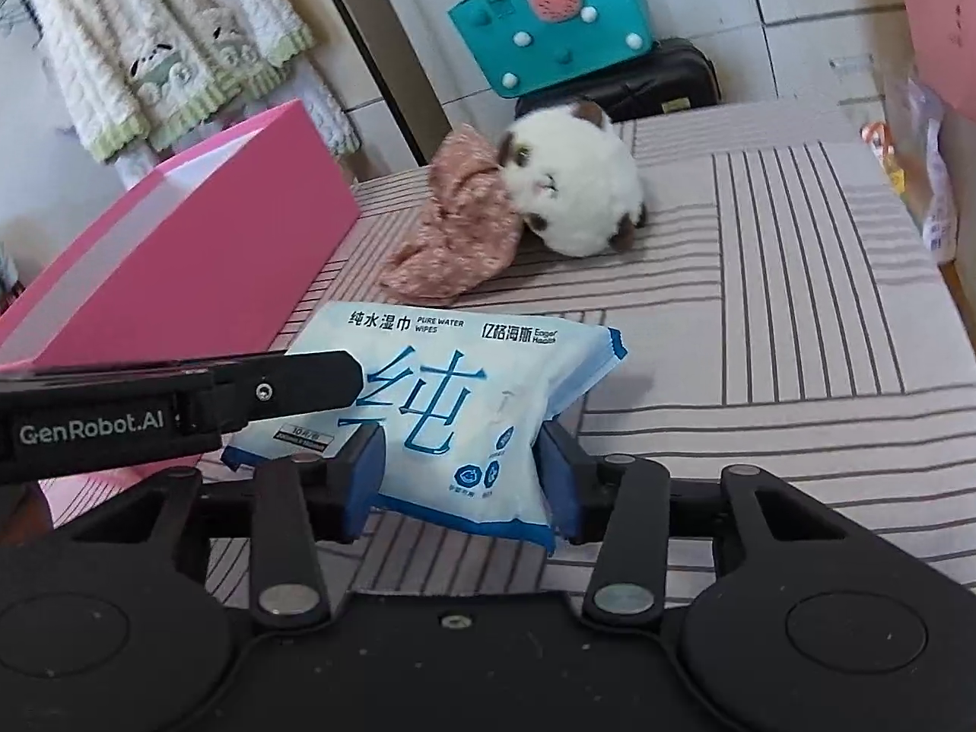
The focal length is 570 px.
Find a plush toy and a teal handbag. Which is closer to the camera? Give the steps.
Plush toy: pixel (569, 173), depth ≈ 25.3 cm
Teal handbag: pixel (557, 19), depth ≈ 81.8 cm
Depths: 25.3 < 81.8
Closer to the camera: plush toy
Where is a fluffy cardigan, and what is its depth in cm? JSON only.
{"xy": [163, 19], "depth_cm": 93.9}
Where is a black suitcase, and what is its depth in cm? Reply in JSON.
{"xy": [675, 77], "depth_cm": 81.0}
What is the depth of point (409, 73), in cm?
123.3
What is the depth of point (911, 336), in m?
0.168
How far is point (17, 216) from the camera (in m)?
1.216
